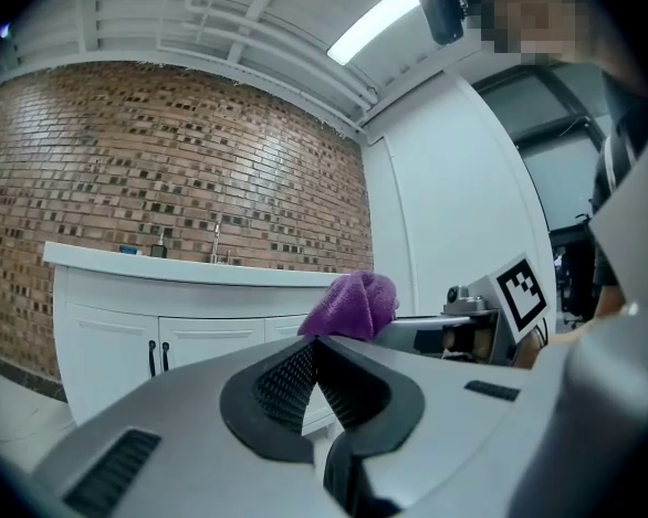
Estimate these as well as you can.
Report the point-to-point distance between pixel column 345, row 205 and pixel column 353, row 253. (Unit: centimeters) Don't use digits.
forty-four centimetres
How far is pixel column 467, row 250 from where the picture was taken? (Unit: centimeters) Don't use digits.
ninety-nine centimetres
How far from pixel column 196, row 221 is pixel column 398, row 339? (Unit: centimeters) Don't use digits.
one hundred centimetres
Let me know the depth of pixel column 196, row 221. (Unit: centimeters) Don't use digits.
seventy-four centimetres
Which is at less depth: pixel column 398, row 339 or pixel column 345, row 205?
pixel column 398, row 339
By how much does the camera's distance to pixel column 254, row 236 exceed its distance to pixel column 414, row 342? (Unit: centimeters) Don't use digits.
eighty-two centimetres
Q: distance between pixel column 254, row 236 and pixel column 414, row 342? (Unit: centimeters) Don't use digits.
ninety-seven centimetres
